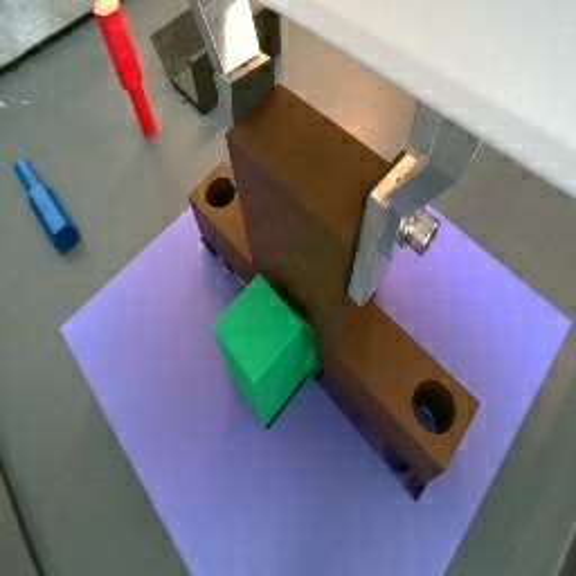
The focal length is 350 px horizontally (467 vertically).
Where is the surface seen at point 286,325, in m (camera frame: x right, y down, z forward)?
(0.003, 0.012, 0.163)

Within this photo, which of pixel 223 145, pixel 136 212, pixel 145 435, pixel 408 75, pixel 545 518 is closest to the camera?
pixel 408 75

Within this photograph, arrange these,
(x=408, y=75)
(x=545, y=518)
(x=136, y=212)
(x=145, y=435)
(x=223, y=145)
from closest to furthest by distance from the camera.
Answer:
(x=408, y=75) → (x=145, y=435) → (x=545, y=518) → (x=136, y=212) → (x=223, y=145)

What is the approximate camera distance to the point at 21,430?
257 millimetres

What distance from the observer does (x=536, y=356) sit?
0.206 meters

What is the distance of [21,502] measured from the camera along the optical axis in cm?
23.8

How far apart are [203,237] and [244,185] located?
93mm

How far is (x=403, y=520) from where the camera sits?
0.176 meters

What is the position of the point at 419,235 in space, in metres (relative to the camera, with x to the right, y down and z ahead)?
(0.043, -0.013, 0.109)

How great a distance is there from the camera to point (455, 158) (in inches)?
3.66

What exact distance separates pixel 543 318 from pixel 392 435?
115mm

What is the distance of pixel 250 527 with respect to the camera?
0.582 feet

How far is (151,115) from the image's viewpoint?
38.7 centimetres

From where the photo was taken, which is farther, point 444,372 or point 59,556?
point 59,556

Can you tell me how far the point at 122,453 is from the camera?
0.247m

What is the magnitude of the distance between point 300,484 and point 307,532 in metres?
0.017

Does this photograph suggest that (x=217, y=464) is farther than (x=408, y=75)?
Yes

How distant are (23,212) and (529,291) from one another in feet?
1.414

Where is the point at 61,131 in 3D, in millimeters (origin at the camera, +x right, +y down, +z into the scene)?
(-242, -132, 385)

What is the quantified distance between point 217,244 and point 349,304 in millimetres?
110

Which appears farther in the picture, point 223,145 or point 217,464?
point 223,145

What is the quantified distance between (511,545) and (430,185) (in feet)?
0.678

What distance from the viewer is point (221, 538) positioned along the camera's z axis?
6.92 inches
